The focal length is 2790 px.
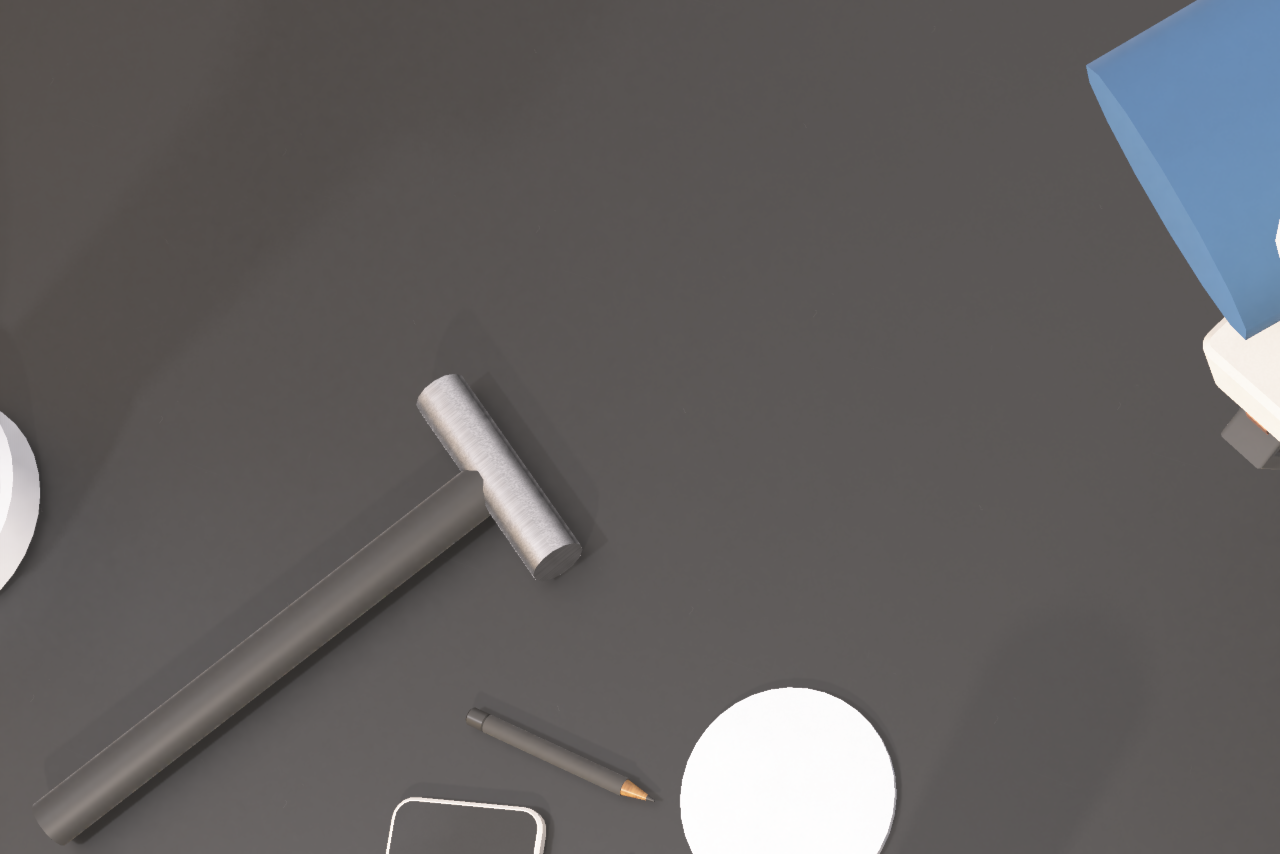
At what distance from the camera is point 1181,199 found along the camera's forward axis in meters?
0.81

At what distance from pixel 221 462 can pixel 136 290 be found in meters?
0.11

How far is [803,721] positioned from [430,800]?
0.590ft

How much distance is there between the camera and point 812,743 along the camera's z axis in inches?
49.24

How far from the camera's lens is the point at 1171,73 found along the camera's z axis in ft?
2.69

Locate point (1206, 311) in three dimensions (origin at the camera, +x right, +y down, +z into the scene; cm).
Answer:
(25.6, -5.2, 126.2)

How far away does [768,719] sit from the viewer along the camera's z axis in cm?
126.1

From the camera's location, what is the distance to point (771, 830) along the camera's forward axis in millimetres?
1244

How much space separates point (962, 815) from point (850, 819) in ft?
0.16

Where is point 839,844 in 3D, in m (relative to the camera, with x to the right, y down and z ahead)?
(0.088, 0.184, 1.232)

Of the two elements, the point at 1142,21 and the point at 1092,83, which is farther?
the point at 1142,21

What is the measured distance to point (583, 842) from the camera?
50.15 inches

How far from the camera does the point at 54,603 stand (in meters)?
1.40

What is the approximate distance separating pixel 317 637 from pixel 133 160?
302 millimetres

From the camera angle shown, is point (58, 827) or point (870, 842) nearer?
point (870, 842)

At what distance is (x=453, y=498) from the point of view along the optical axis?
1.32 meters

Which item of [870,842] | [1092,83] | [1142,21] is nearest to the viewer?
[1092,83]
